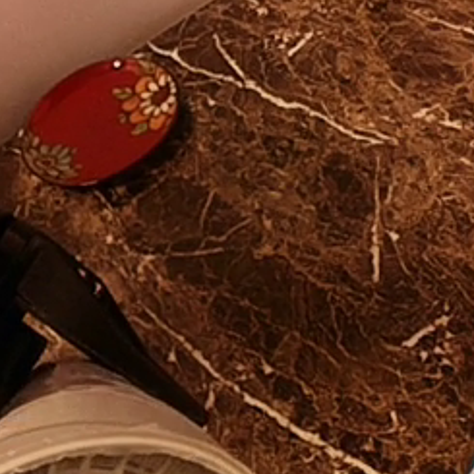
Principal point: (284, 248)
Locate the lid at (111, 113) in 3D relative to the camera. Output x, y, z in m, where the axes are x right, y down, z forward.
[-0.163, -0.128, 0.606]
